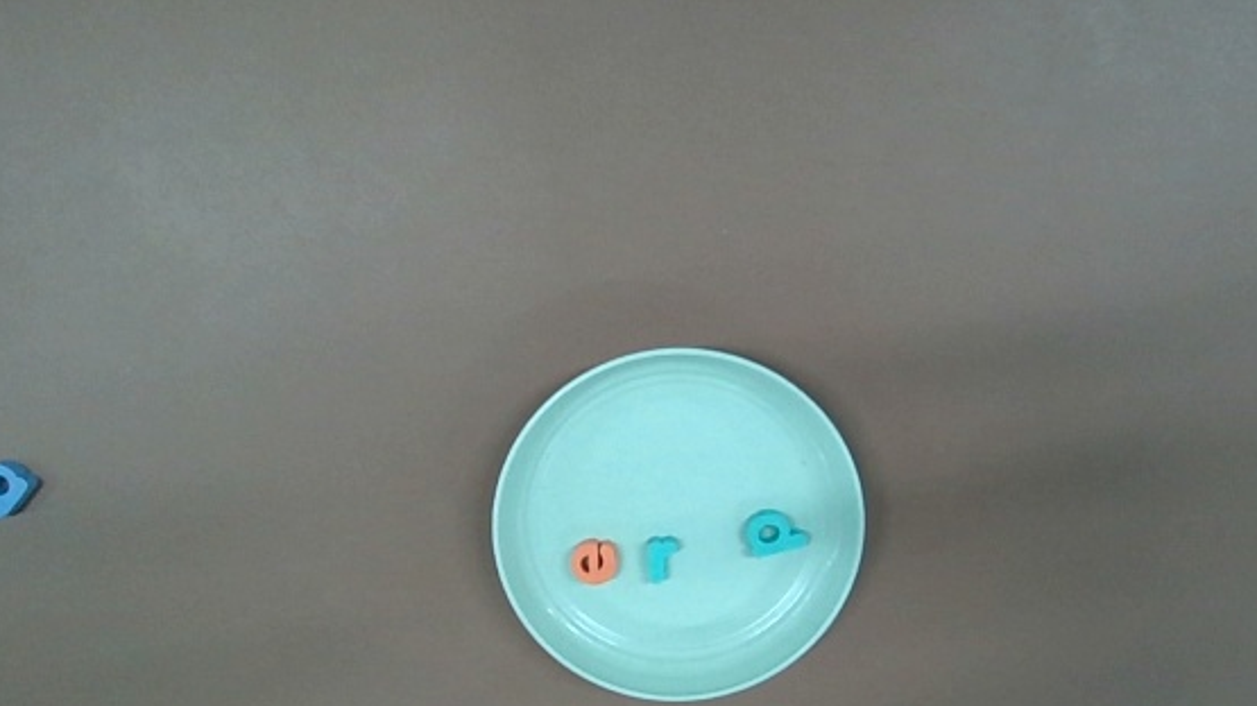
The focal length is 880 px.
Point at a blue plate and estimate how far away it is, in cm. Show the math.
Location: (682, 510)
Opposite edges: (494, 524), (864, 524)
Apparent size = 864 − 494 = 370 px
True size ≈ 20.0 cm
Depth = focal length × true size / apparent size = 880 × 20.0 / 370 = 47.6 cm
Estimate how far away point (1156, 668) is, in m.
0.531
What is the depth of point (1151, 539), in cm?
50.9
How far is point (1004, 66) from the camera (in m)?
0.440
